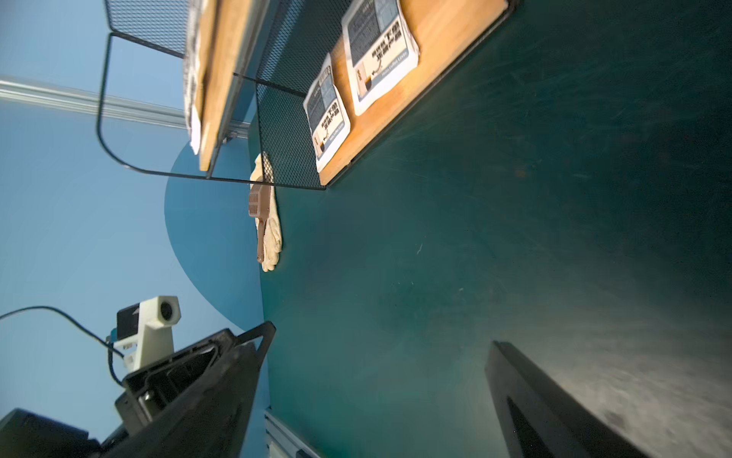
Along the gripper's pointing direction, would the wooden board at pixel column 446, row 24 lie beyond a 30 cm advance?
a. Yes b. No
b. No
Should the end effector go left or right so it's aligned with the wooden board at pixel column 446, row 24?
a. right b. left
a. right
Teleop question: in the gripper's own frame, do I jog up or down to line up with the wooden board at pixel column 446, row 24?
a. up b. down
a. up
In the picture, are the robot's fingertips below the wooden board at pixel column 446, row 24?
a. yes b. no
a. yes
